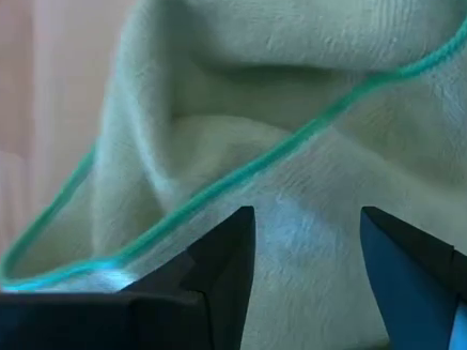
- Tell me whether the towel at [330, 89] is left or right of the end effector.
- Hmm, right.
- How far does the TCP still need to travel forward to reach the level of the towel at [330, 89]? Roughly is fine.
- About 0.04 metres, forward only.
